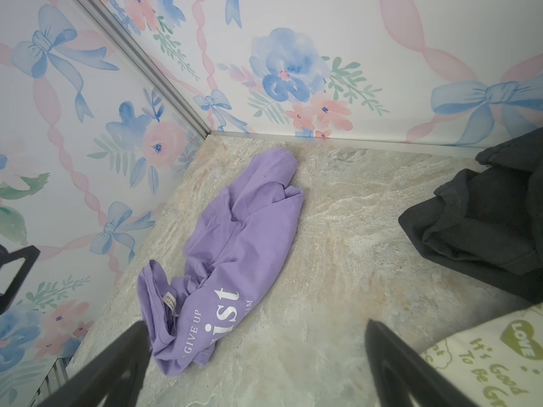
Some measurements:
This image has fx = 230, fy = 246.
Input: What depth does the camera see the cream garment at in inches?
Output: 8.7 inches.
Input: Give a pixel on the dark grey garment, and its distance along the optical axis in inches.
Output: (521,218), 9.7 inches
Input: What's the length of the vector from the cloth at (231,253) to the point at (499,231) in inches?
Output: 14.4 inches.
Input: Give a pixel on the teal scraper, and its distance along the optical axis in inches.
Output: No teal scraper in this image.
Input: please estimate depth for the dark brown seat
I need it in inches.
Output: No dark brown seat in view.
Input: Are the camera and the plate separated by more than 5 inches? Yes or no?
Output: Can't see any plate.
